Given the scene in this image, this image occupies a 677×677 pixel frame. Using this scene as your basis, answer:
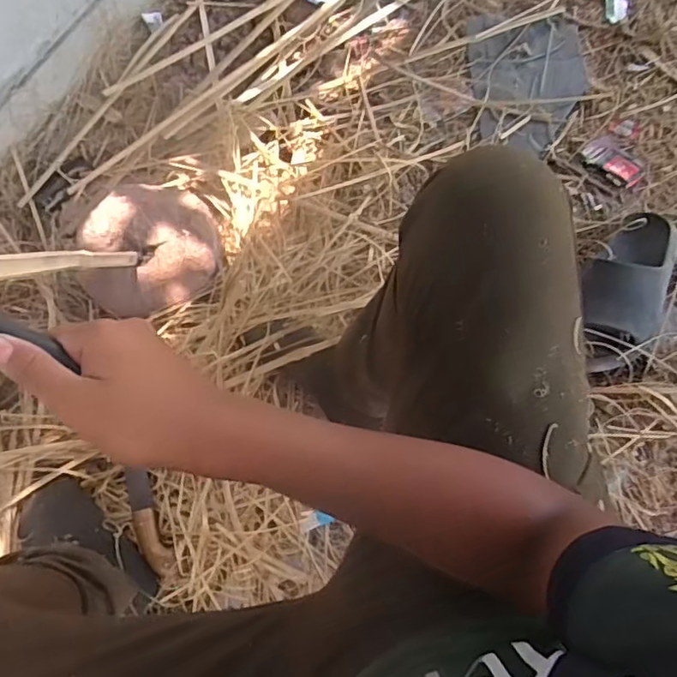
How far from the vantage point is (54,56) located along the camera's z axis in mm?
1002

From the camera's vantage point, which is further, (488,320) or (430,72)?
(430,72)

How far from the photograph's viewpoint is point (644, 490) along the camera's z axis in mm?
748

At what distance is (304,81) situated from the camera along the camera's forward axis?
1.058 metres

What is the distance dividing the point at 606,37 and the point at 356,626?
105.6 centimetres

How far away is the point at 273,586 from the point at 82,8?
0.984m

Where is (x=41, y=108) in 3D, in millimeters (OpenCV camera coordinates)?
(-516, -400, 1020)

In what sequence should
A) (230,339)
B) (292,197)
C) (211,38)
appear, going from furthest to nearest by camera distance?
(211,38)
(292,197)
(230,339)

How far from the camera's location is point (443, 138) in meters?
0.995

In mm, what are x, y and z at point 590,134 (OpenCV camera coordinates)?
(414, -335, 963)

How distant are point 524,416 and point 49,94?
100.0 cm

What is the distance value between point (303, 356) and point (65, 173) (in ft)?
1.862

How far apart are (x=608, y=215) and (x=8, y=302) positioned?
95.5 centimetres

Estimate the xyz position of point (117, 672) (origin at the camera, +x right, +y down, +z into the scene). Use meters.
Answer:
(-0.146, 0.220, 0.388)

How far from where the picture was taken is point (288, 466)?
35.0cm

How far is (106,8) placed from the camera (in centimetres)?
103.8

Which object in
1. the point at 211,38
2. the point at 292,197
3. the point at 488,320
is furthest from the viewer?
the point at 211,38

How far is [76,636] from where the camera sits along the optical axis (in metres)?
0.395

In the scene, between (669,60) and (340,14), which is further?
(340,14)

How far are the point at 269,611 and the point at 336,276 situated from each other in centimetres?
58.7

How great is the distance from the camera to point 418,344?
18.22 inches

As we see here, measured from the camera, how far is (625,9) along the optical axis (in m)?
1.029

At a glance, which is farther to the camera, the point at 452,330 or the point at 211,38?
the point at 211,38
